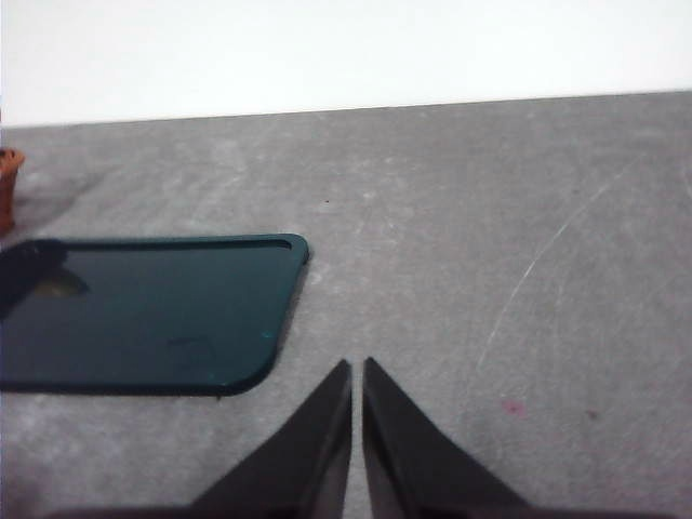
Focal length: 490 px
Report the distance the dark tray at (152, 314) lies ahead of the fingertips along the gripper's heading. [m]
About 0.195 meters.
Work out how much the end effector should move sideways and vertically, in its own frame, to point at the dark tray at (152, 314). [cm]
Left 13.9 centimeters, then down 8.5 centimeters.
